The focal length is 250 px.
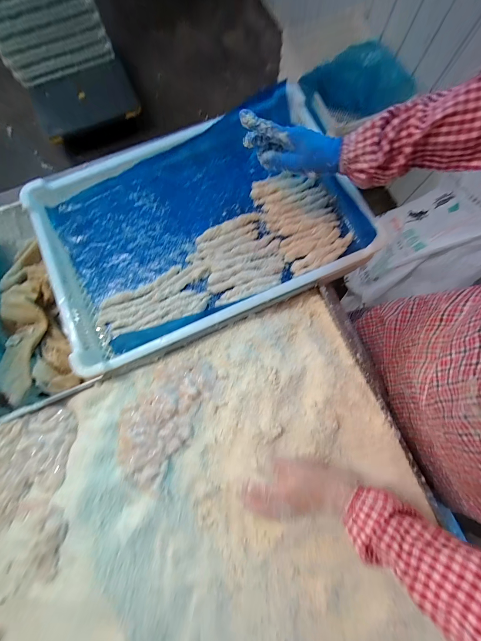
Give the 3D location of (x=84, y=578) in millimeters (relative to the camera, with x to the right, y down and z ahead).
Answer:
(-213, 351, 336)

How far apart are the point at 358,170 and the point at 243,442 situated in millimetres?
442

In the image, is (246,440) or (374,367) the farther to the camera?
(374,367)

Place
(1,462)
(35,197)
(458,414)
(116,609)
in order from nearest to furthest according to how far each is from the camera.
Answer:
(458,414) → (116,609) → (1,462) → (35,197)

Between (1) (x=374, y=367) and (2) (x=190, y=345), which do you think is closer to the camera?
(2) (x=190, y=345)

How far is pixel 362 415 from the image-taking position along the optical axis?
15.87 inches

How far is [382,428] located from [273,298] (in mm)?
271

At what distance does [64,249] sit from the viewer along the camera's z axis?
1.486ft

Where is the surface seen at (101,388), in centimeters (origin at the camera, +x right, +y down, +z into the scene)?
(-23.2, 11.4, 41.4)

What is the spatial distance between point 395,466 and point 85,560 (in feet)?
1.547

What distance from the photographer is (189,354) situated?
0.435m

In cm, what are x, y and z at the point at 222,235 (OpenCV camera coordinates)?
(-3.3, -16.0, 46.1)

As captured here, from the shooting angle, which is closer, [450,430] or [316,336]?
[450,430]

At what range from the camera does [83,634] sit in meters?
0.322

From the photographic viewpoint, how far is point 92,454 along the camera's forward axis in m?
0.386

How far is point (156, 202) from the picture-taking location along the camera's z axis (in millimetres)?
483

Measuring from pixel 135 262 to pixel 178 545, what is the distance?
474 millimetres

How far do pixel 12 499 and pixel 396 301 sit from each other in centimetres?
74.3

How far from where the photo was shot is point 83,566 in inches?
13.39

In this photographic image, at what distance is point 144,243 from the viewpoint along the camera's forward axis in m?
0.471

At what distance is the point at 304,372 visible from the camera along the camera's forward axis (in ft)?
1.364

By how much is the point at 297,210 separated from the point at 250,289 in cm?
18.5

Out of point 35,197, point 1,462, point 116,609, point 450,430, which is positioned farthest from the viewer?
point 35,197
